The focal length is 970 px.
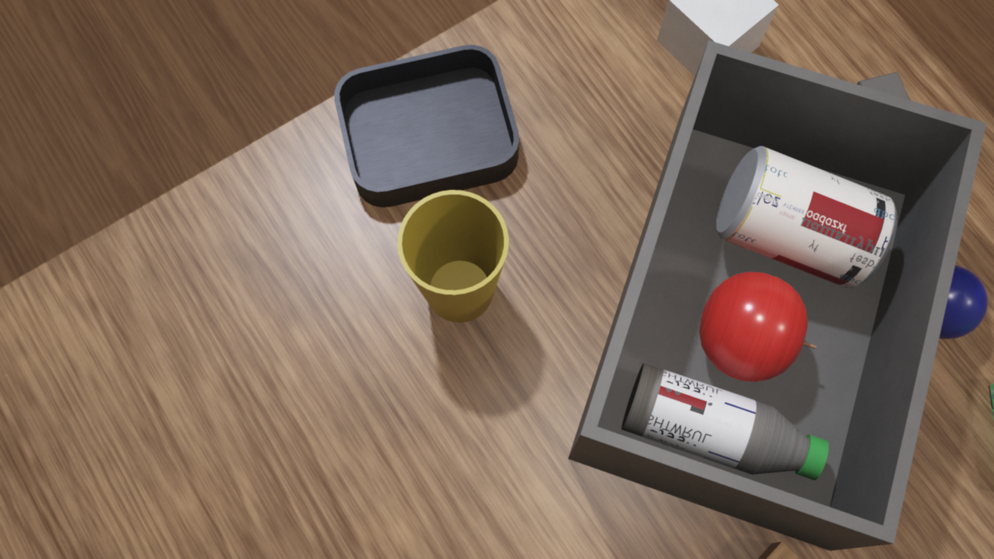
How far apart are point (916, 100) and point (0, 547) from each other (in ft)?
2.630

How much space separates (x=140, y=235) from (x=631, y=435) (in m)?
0.420

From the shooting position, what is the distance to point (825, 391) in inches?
28.91

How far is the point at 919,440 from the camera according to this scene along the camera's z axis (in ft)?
2.381

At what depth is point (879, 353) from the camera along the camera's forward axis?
2.334 feet

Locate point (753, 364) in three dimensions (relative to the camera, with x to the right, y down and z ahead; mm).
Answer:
(180, 60, 678)

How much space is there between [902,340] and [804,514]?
0.154m

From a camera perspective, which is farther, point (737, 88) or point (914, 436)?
point (737, 88)

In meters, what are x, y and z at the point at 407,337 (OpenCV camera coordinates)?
(-0.069, 0.045, 0.752)

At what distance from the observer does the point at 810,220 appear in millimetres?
683

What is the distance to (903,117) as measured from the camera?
68.5 centimetres

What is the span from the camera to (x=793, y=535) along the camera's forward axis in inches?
27.35

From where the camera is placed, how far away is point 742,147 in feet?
2.613

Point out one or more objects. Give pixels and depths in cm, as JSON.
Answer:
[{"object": "bottle", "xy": [719, 425], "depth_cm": 67.6}, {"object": "tray", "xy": [427, 125], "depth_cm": 80.4}]

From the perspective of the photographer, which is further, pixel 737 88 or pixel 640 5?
pixel 640 5

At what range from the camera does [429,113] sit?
80.7cm

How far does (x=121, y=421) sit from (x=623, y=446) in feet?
1.264

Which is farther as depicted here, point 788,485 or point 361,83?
point 361,83
